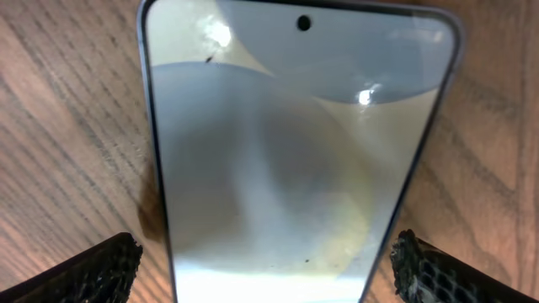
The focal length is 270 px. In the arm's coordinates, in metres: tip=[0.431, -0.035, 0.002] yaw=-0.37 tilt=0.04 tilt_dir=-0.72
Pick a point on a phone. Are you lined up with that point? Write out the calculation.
Phone: pixel (296, 84)
Going straight down, the gripper lands at: (267, 239)
Error right in the picture ≈ 0.007 m
Error up in the picture ≈ 0.055 m
Picture right, in the arm's axes = (cos(yaw), sin(yaw)) = (cos(-0.37), sin(-0.37)) = (0.932, -0.362)
Picture up, in the arm's axes = (-sin(yaw), cos(yaw)) = (0.362, 0.932)
Move = error right * picture right + error up * picture up = 0.007 * (0.932, -0.362) + 0.055 * (0.362, 0.932) = (0.026, 0.049) m
New position = tip + move = (0.431, -0.035) + (0.026, 0.049) = (0.457, 0.014) m
Distance to move = sqrt(0.026^2 + 0.049^2) = 0.055 m
Lined up (within 0.02 m)? 0.055 >= 0.02, so no
